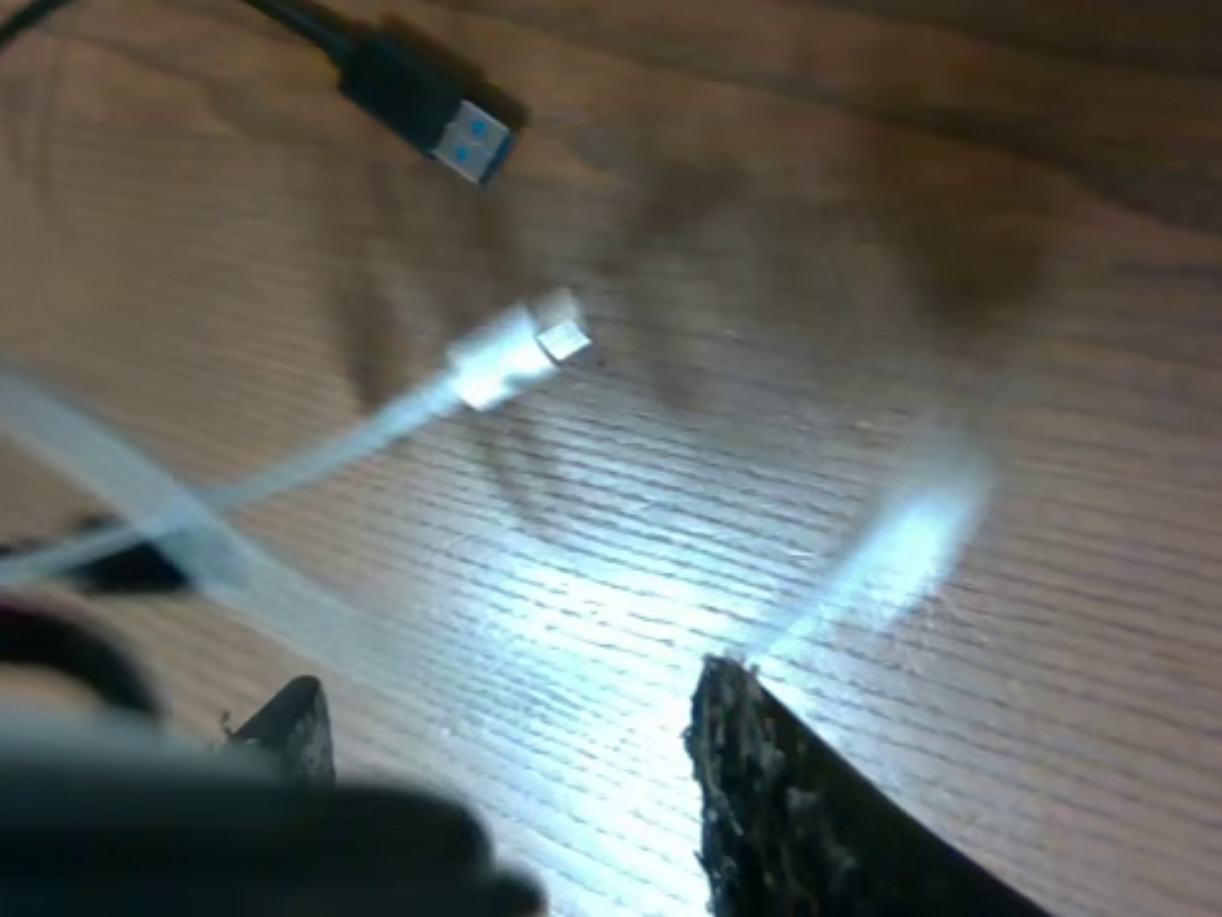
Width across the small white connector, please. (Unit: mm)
16 mm.

